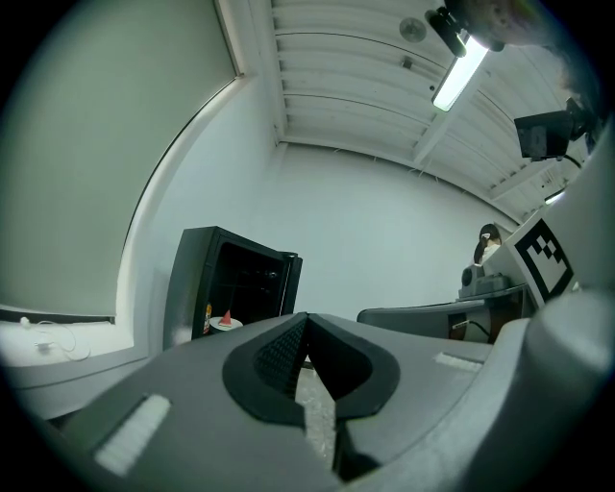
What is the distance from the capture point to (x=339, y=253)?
148.6 centimetres

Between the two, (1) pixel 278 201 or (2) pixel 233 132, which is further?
(1) pixel 278 201

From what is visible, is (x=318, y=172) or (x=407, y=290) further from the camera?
(x=318, y=172)

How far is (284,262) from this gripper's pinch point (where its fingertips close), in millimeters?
535

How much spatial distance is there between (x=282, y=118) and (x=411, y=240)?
2205 mm

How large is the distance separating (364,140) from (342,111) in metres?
0.514

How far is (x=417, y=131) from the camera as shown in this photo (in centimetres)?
132.4

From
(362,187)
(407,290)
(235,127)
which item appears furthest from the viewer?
(362,187)

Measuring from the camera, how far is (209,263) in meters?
0.343

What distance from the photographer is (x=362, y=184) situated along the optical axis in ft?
5.526

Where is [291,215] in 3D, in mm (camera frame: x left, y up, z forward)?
(175, 301, 1578)

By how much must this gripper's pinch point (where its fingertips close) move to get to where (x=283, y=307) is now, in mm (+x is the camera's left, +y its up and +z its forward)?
(109, -222, 479)

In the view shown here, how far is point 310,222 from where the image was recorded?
1559mm

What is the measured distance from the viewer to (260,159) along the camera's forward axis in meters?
1.455

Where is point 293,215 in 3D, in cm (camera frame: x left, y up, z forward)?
(15.4, 30.1, 157.8)

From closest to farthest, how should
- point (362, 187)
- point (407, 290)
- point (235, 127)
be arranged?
point (235, 127) < point (407, 290) < point (362, 187)

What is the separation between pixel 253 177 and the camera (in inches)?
55.04

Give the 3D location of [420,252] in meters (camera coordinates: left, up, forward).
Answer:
(-1.355, -0.112, 1.492)

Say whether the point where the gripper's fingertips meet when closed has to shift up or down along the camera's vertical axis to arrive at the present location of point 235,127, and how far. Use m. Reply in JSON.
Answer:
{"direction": "up", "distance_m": 0.967}

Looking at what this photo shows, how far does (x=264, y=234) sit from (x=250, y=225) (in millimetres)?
210

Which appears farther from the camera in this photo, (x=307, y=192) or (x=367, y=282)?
(x=307, y=192)

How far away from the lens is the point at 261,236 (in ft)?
5.008

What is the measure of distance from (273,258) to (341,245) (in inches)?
41.23

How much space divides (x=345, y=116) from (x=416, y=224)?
1.616 m

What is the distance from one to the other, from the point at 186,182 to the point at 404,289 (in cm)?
208.7

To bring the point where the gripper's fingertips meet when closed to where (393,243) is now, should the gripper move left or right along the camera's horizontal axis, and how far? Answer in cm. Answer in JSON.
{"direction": "right", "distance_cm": 96.6}

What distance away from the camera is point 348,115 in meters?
1.426
